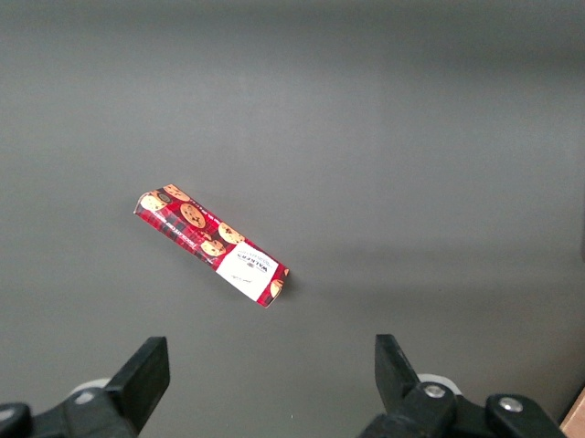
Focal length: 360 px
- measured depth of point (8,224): 557 mm
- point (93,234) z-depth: 559 mm
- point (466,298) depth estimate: 579 mm
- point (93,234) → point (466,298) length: 610 mm
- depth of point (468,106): 529 mm
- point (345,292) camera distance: 578 mm
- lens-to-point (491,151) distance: 541 mm
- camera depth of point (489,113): 531 mm
